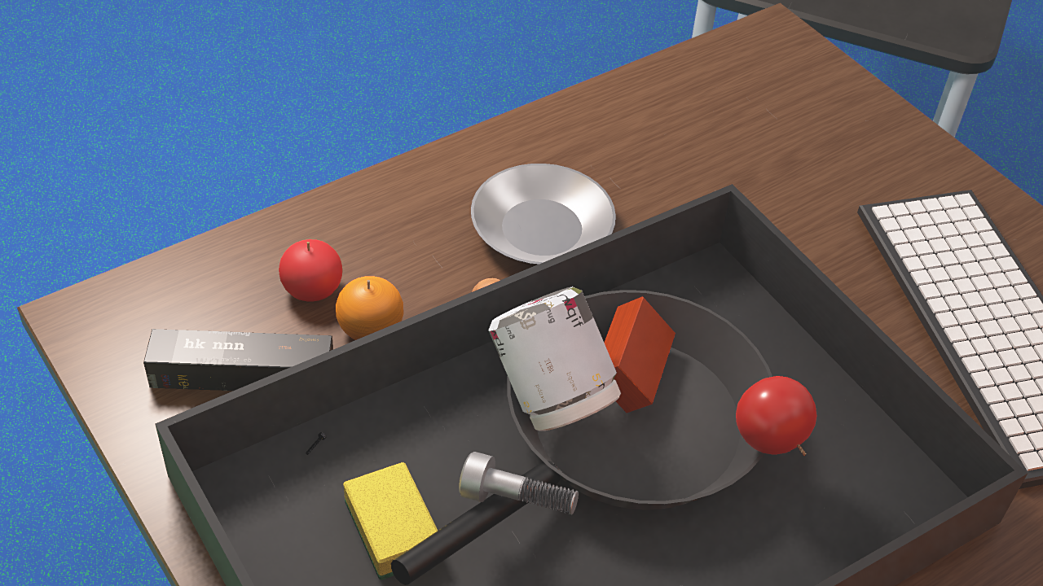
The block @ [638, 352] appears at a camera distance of 4.0 feet.
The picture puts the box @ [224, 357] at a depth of 4.0 feet.
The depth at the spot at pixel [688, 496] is 3.9 feet.
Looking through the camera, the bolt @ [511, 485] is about 3.6 feet away.
